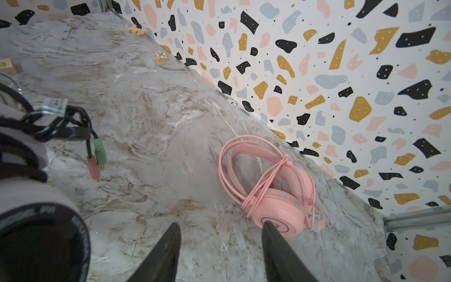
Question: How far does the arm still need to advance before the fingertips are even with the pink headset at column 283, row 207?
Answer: 13.5 centimetres.

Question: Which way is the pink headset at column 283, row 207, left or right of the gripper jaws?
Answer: Right.

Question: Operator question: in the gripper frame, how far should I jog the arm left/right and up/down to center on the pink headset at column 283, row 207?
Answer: 11.0 centimetres right, 13.7 centimetres down.

